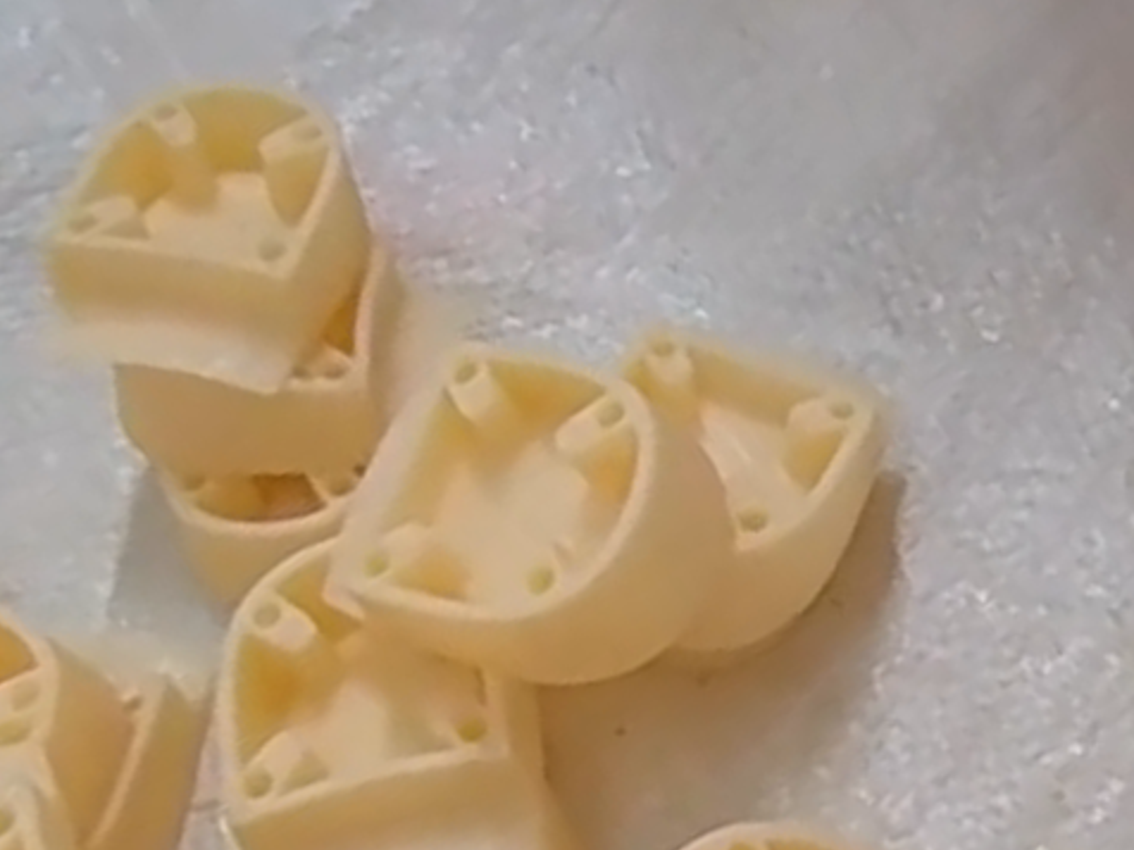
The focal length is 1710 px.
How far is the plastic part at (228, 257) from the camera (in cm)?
31.0
